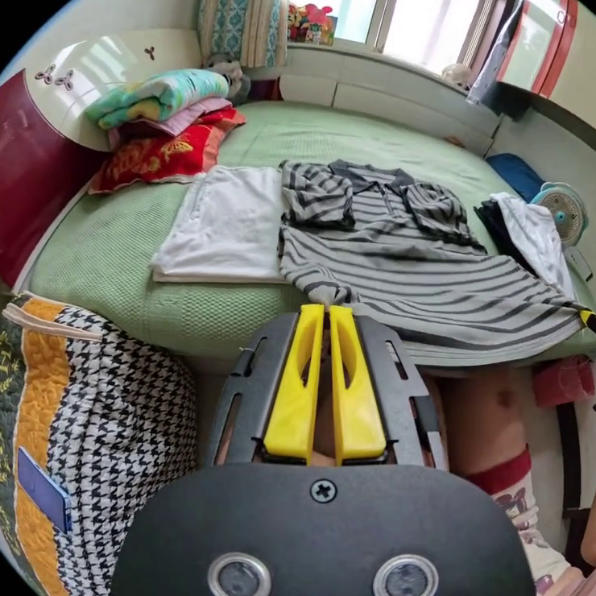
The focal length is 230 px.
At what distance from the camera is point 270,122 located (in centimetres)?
95.1

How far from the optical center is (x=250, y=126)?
89.5 centimetres

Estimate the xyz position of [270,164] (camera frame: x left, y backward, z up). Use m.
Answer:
(0.096, -0.649, 0.418)

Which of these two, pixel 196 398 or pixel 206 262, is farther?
pixel 196 398

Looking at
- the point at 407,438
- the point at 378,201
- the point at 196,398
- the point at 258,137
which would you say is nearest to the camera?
the point at 407,438

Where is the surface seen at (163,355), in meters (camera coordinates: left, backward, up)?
(0.312, -0.463, -0.123)

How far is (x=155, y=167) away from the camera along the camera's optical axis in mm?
567

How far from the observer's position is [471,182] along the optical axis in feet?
2.67

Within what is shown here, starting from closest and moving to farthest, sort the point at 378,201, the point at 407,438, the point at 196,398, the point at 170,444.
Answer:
the point at 407,438 → the point at 170,444 → the point at 378,201 → the point at 196,398

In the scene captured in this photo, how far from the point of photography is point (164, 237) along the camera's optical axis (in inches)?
17.56

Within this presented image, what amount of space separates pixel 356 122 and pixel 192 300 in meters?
1.36

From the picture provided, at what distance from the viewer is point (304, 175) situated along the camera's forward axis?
0.56 m

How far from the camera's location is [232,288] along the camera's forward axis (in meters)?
0.40

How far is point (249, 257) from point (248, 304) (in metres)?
0.10

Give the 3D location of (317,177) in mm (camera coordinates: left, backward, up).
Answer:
(-45, -565, 325)

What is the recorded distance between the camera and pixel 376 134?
3.257 feet

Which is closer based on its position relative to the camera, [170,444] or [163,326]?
[163,326]

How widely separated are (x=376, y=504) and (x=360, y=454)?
1.9 cm

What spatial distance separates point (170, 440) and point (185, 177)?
704mm

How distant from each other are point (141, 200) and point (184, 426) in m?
0.62

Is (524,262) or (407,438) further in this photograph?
(524,262)

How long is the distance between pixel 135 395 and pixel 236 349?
26.5 cm

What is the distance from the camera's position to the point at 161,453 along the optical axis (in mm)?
389
